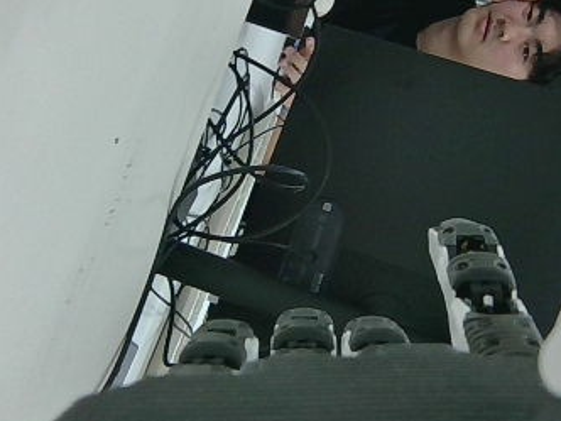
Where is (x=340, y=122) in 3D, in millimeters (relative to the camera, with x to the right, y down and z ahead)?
(58, -84, 747)

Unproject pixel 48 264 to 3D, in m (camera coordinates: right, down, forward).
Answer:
(-0.106, 0.024, 0.367)

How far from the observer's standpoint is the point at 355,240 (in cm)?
73.7

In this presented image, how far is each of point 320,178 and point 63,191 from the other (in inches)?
16.55

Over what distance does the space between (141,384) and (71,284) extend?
0.322 metres

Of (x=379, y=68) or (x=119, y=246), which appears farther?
(x=379, y=68)

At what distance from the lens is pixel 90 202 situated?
15.28 inches

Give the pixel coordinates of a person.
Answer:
(522, 29)

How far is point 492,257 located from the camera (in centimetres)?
21.4

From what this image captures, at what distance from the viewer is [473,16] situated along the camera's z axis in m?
1.376

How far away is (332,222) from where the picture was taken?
0.741 meters

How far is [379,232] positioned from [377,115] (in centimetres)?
11.1

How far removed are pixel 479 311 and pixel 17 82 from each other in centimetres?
17.8

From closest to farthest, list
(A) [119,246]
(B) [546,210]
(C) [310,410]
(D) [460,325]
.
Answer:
(C) [310,410]
(D) [460,325]
(A) [119,246]
(B) [546,210]

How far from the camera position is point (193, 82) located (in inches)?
18.54

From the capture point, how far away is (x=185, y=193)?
56.1 centimetres

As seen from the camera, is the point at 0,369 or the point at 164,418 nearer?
the point at 164,418

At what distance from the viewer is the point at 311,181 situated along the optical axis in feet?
2.464
